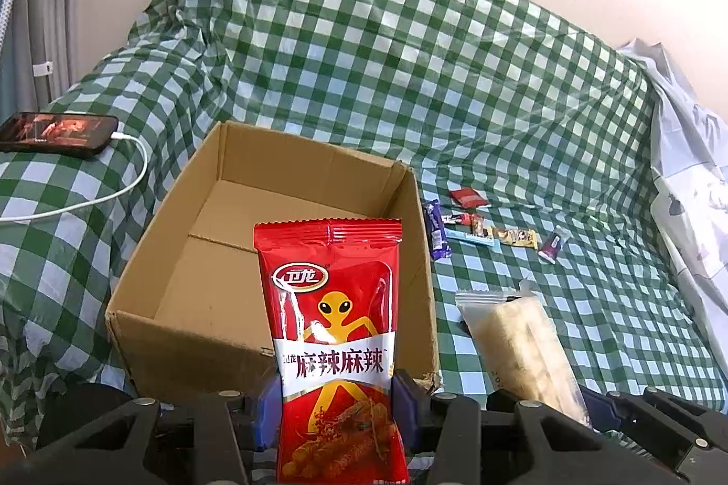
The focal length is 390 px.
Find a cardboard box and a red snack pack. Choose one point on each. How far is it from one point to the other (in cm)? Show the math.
Cardboard box: at (185, 314), depth ~ 40.1 cm
Red snack pack: at (328, 271), depth ~ 15.6 cm
Difference in the image plane ~ 16.7 cm
Depth difference = 40.1 - 15.6 = 24.5 cm
Distance = sqrt(difference in the image plane**2 + depth difference**2) = sqrt(16.7**2 + 24.5**2) = 29.7 cm
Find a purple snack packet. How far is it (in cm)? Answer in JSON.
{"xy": [439, 241], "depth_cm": 61.8}
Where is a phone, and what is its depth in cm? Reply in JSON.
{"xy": [81, 137], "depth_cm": 33.8}
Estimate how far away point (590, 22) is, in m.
0.703
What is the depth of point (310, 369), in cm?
15.1
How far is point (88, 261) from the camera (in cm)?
33.0
